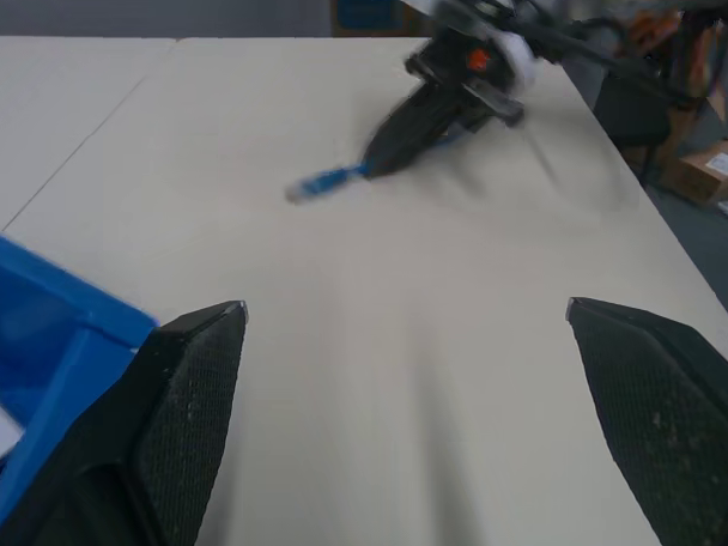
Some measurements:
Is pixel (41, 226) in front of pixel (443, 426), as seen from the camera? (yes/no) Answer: No
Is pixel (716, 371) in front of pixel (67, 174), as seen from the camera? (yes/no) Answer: Yes
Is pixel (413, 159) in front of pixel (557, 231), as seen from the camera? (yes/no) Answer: No
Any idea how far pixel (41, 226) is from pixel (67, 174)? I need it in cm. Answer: 6.1 cm
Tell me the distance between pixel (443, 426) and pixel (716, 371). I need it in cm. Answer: 13.7 cm
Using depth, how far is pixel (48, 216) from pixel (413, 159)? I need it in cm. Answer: 24.0 cm
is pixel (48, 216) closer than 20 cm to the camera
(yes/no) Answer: No
